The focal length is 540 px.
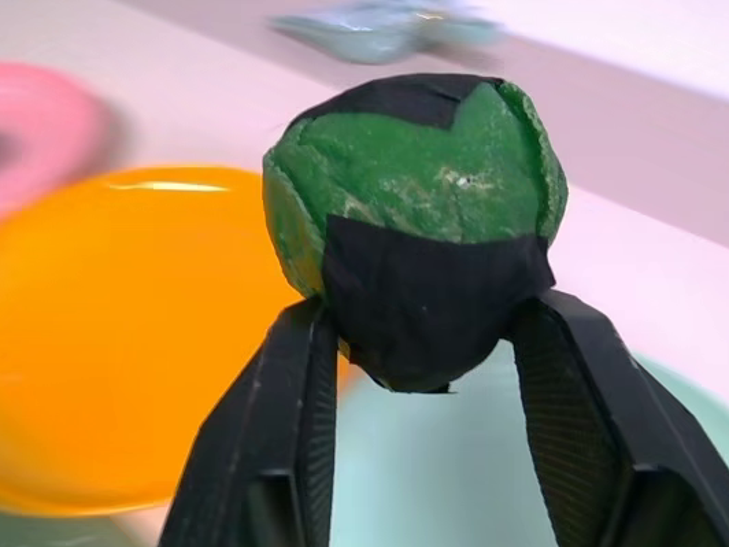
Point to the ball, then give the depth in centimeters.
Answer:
(417, 222), 7.9 centimeters

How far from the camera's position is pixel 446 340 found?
82 mm

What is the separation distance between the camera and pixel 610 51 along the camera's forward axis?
19.32 inches

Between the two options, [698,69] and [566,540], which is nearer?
[566,540]

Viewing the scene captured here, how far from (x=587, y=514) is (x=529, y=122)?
0.058 m

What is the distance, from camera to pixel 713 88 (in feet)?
1.516

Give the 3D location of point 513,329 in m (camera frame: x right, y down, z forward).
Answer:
(0.024, 0.009, 0.088)

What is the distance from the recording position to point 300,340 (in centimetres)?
7.3

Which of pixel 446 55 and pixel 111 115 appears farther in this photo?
pixel 446 55

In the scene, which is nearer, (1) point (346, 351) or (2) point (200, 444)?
(2) point (200, 444)

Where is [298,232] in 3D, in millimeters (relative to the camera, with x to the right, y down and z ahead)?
(-10, -6, 85)

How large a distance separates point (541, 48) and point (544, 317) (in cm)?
49.1

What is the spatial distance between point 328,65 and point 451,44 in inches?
4.72

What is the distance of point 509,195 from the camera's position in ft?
0.269

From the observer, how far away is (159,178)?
1.030 feet

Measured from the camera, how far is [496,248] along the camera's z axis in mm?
80

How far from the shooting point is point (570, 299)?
0.265ft
